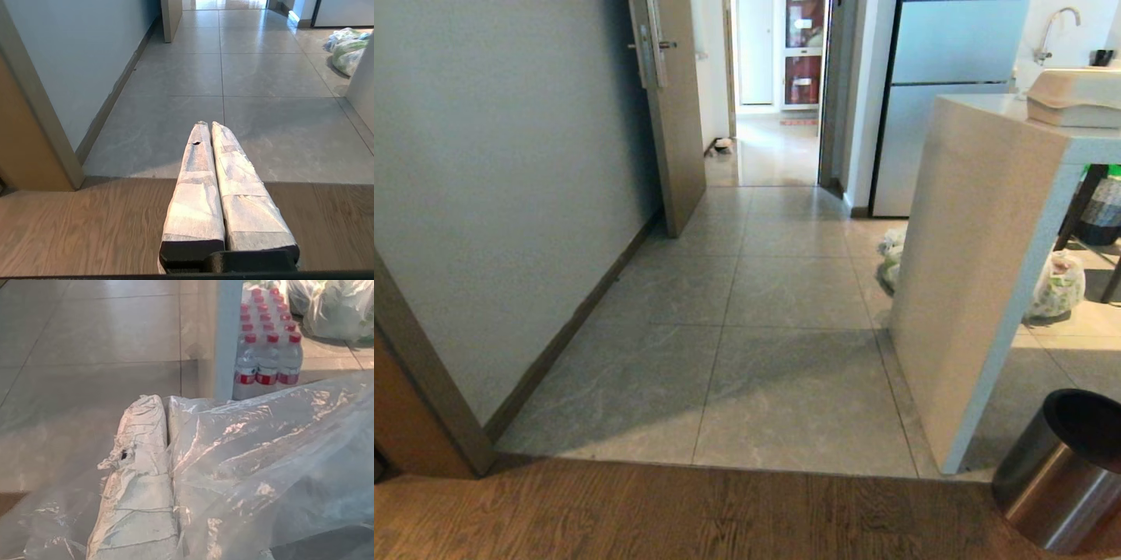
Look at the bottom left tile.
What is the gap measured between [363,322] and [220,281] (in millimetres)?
987

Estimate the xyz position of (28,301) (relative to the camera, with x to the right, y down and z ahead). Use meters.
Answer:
(-0.824, -0.618, 1.842)

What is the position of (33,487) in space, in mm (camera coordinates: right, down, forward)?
(-402, 176, 924)

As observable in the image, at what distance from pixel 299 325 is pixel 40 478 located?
118.6 cm

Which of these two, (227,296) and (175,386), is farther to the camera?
(175,386)

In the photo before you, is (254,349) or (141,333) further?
(141,333)

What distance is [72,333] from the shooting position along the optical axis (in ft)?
5.110

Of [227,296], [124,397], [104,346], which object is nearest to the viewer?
[227,296]

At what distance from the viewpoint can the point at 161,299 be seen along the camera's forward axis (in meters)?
1.805

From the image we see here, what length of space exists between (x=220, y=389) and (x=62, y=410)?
0.634 m

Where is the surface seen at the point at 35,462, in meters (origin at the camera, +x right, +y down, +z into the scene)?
(-0.426, 0.119, 0.994)

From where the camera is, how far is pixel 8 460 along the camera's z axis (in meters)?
0.996

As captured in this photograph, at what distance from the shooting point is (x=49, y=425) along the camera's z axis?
1.111 metres

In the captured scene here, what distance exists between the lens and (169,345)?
1476 millimetres

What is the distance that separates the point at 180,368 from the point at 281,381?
1.183 ft

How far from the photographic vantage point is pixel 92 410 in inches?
45.91

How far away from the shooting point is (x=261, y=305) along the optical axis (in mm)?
1242

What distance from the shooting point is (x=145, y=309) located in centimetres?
173.1

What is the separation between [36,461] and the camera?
994 millimetres

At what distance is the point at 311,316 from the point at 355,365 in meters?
0.273

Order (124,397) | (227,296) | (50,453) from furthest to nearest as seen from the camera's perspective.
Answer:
(124,397)
(50,453)
(227,296)

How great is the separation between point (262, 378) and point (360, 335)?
1.724 ft

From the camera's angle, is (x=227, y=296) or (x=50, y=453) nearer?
(x=227, y=296)
